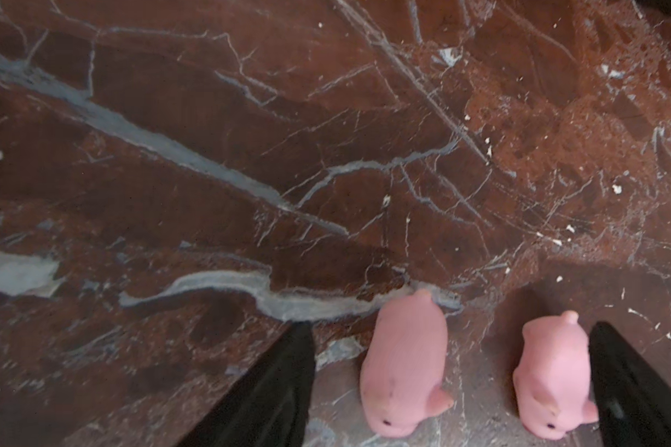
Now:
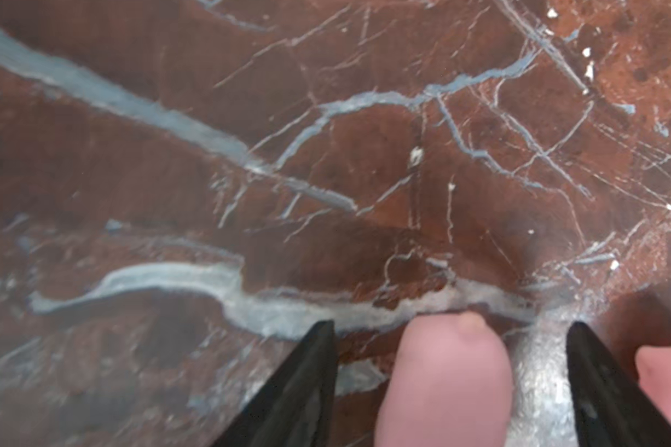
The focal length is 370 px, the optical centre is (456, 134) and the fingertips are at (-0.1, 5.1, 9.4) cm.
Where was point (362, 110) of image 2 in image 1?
[353, 172]
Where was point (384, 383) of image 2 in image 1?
[363, 352]
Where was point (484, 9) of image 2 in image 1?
[427, 113]
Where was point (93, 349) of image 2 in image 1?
[160, 333]
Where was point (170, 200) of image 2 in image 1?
[225, 228]
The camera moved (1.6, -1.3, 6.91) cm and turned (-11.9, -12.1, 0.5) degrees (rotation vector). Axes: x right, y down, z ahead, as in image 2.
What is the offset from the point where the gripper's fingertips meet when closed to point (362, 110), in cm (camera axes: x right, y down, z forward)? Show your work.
Same point in image 1: (353, 172)
Lens distortion: small
Corrected for the turn = (353, 172) rotated by (11.9, 12.1, -0.5) degrees = (434, 95)
Parallax in x = 434 - 362 = 72 px
Pixels from centre = 434 - 456 = -22 px
Depth = (focal length * move right - pixels from centre * move ahead) / parallax = (370 * 1.6 - (-22) * 6.91) / 72 = (592 - (-152.02)) / 72 = 744.02 / 72 = 10.3 cm
Right of the camera = (x - centre x) * depth / focal length = (362 - 456) * 10.3 / 370 = -2.6 cm
Down from the camera = (y - centre y) * depth / focal length = (110 - 134) * 10.3 / 370 = -0.7 cm
From the fingertips = (right, down, depth) - fingertips = (-2.6, -0.7, 10.3) - (-0.1, 5.1, 9.4) = (-2.5, -5.8, 0.9) cm
Would closing now pinch that exact spot? no
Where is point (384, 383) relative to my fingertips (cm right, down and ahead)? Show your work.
Same point in image 1: (363, 352)
Lens distortion: small
Corrected for the turn = (363, 352) rotated by (11.9, 12.1, -0.5) degrees = (449, 254)
Parallax in y = 254 - 383 = -129 px
Pixels from centre = 254 - 134 = 120 px
Depth = (focal length * move down - pixels from centre * move ahead) / parallax = (370 * (-1.3) - 120 * 6.91) / (-129) = (-481 - 829.2) / (-129) = -1310.2 / (-129) = 10.2 cm
Right of the camera ~ -2.0 cm
Down from the camera ~ 6.4 cm
From the fingertips = (right, down, depth) - fingertips = (-2.0, 6.4, 10.2) - (-0.1, 5.1, 9.4) = (-1.9, 1.3, 0.8) cm
Would closing now pinch that exact spot? maybe
